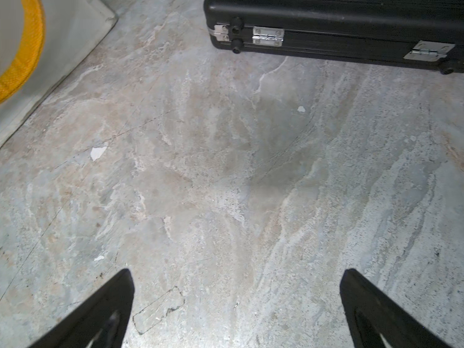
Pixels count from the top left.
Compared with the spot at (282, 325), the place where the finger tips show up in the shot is higher.
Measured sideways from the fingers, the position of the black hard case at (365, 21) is 5 inches right.
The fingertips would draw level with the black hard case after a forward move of 7 inches.
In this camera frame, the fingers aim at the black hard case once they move up.
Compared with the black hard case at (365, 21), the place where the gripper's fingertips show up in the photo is lower.
